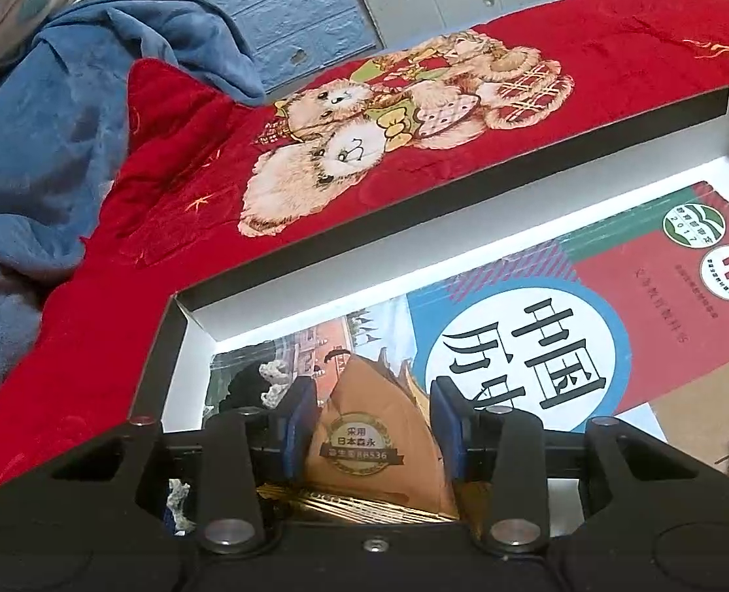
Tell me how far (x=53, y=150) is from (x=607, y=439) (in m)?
0.605

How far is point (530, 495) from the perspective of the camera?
0.212 feet

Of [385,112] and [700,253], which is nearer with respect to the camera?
[700,253]

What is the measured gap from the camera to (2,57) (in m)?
0.473

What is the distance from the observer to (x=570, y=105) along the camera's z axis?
31.4cm

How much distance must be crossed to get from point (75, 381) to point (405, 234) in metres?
0.246

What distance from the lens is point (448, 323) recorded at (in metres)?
0.204

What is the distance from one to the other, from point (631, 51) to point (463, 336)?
331 mm

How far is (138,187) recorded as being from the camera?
50.1cm

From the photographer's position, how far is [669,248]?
0.581 ft

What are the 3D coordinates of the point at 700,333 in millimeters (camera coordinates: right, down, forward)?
(121, 15, 146)

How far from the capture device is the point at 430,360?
0.194 meters

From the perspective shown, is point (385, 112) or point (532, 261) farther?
point (385, 112)

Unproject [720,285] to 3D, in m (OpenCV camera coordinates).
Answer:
(0.139, -0.002, 0.154)

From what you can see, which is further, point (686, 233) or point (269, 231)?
point (269, 231)

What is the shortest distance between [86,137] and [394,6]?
580 millimetres

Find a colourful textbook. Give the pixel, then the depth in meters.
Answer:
(672, 285), 0.166 meters

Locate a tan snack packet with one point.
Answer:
[371, 436]

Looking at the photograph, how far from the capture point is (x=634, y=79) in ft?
0.998
